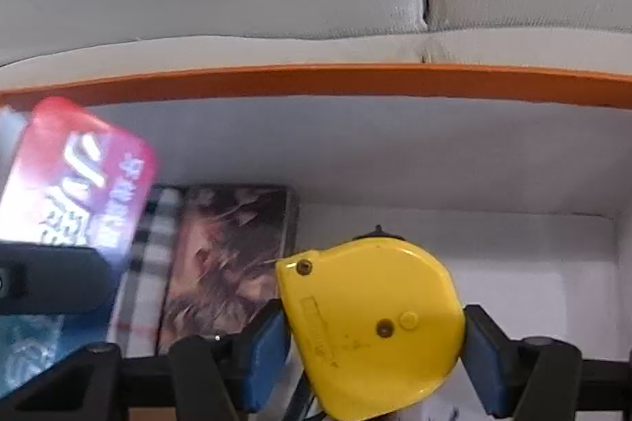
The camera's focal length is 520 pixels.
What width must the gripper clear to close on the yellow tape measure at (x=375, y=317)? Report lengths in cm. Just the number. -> 4.1
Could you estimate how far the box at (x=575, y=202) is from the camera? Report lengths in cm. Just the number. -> 24.7
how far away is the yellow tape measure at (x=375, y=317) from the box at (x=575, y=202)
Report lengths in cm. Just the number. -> 16.1
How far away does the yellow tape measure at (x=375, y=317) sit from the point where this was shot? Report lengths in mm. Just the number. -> 123
